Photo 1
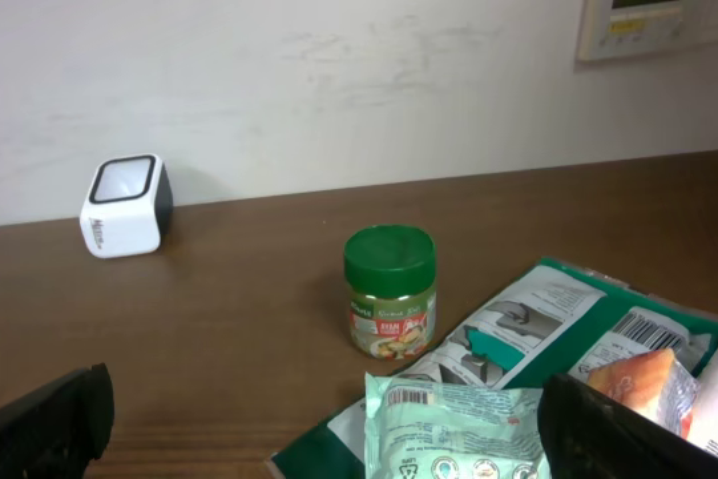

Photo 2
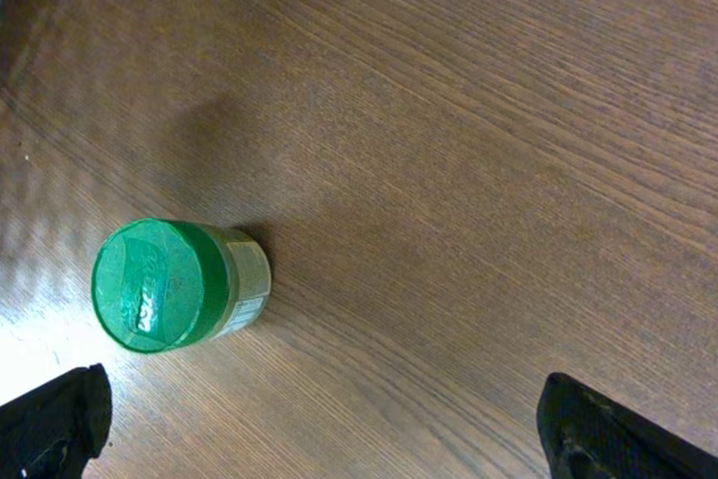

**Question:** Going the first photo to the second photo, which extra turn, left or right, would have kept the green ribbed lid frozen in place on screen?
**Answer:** Left

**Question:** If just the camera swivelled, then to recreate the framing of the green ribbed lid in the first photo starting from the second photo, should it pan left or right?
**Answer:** Left

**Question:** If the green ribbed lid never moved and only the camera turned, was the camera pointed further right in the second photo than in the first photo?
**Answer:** Yes

